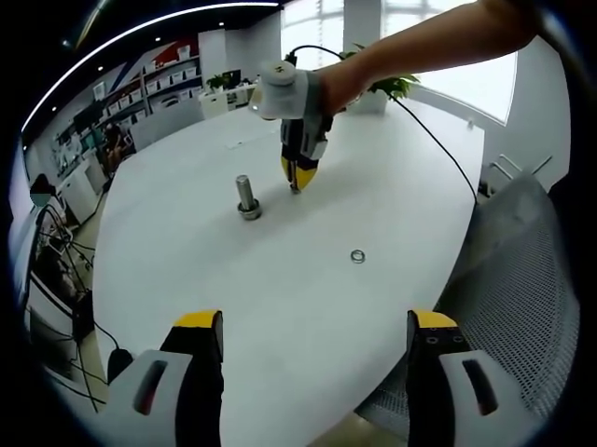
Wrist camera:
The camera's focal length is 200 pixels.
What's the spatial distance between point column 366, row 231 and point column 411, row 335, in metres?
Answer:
0.193 m
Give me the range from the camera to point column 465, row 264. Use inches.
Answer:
8.8 in
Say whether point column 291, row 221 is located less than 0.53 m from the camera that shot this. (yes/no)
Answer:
yes
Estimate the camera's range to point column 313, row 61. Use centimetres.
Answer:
268.4 cm
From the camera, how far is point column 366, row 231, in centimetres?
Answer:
26.8 cm
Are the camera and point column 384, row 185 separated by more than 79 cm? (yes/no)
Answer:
no
